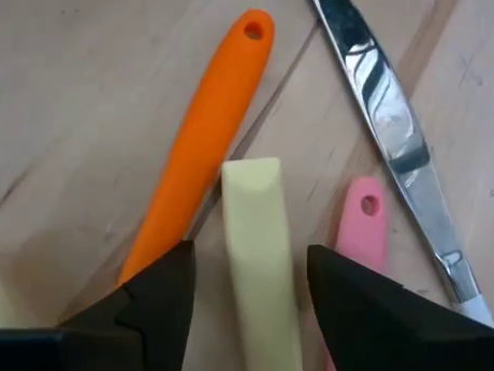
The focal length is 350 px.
Q: Relative to my gripper, is the pink handle at [362, 219] on the left or the right?
1) right
2) left
A: 1
Q: How does the arm need to move the fingertips, in the gripper frame, to reach the pale yellow handle at [256, 237]?
A: 0.000 meters right, 0.012 meters up and 0.009 meters back
Q: What's the approach distance from the fingertips to the metal blade at [389, 118]?
A: 0.023 meters
Q: In the photo, does the metal blade at [389, 118] appear to the left of the hand?
1) Yes
2) No
A: 2
Q: For alignment with the orange handle at [207, 140], how should the TCP move sideways and vertically in the tool frame?
1) 0.014 meters left and 0.036 meters down
2) 0.014 meters left and 0.036 meters up
A: 2
Q: What's the tool-frame vertical offset between the gripper's line and the metal blade at [389, 118]?
1) 0.040 meters up
2) 0.040 meters down
A: 1
Q: How far must you still advance to be level with the orange handle at [207, 140]?
A: 0.006 meters
